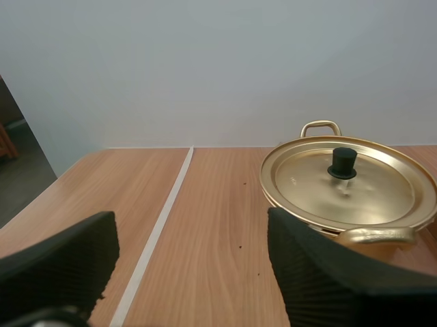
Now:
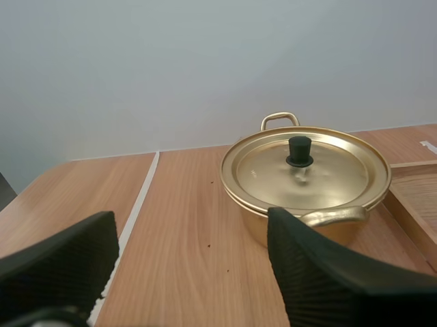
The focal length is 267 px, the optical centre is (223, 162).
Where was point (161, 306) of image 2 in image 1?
[191, 301]
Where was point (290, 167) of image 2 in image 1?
[331, 178]
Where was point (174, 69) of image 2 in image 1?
[217, 67]
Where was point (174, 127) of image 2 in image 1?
[210, 125]
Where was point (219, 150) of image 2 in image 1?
[253, 151]
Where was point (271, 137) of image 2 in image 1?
[312, 145]
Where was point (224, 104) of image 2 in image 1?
[263, 106]
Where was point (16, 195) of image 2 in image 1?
[56, 177]
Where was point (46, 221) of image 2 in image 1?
[85, 204]
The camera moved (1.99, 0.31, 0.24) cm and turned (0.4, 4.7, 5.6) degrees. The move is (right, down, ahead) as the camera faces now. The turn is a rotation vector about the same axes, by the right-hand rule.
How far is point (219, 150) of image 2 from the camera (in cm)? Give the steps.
In image 1: (253, 151)
Lens distortion: small
Without the rotation = (253, 151) rotated by (-0.4, -4.7, -5.6) degrees = (230, 151)
Shift in x = 230 - 219 = 11 px
Pixels from centre = 230 - 223 = 7 px
Depth = (focal length * move right - pixels from centre * move ahead) / shift = (267 * 1.99 - 7 * 0.24) / 11 = (531.33 - 1.68) / 11 = 529.65 / 11 = 48.1 cm
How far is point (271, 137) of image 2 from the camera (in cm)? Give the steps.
In image 1: (312, 145)
Lens distortion: small
Without the rotation = (312, 145) rotated by (-0.4, -4.7, -5.6) degrees = (286, 140)
Shift in x = 286 - 271 = 15 px
Pixels from centre = 286 - 223 = 63 px
Depth = (focal length * move right - pixels from centre * move ahead) / shift = (267 * 1.99 - 63 * 0.24) / 15 = (531.33 - 15.12) / 15 = 516.21 / 15 = 34.4 cm
